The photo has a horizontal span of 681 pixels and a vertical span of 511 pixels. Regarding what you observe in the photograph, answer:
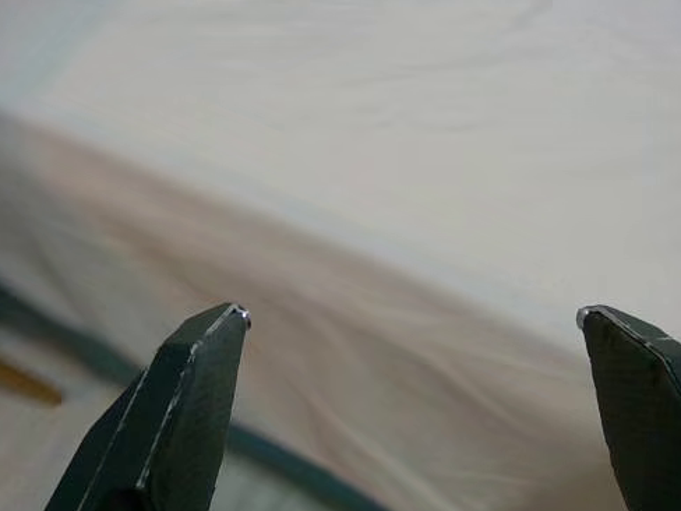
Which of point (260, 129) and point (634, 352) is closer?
point (634, 352)

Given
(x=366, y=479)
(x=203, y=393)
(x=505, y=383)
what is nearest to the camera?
(x=203, y=393)

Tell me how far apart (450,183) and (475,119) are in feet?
0.227

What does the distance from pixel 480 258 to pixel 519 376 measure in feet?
0.197

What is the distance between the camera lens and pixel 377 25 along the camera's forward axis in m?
0.444

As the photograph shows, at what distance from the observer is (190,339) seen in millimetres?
89

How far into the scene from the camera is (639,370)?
3.38 inches

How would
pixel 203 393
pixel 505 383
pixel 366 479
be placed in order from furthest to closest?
1. pixel 366 479
2. pixel 505 383
3. pixel 203 393

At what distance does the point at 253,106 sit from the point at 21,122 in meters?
0.145

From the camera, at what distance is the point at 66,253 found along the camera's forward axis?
41.9 cm

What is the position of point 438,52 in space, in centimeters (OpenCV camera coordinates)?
(7.3, -15.1, 41.7)

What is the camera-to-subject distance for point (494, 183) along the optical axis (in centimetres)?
31.3

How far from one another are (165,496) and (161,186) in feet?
0.907

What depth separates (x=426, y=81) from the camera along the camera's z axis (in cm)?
38.6

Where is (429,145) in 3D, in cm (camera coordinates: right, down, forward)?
(5.3, -6.5, 33.6)

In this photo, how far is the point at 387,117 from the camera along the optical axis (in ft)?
1.164

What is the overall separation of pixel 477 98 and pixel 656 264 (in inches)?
6.40

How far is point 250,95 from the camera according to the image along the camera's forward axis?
369 millimetres

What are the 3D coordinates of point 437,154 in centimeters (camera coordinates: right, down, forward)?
(5.7, -5.9, 33.0)

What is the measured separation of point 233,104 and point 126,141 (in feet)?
0.224

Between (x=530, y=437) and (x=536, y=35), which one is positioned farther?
(x=536, y=35)

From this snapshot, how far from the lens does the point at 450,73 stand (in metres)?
0.396
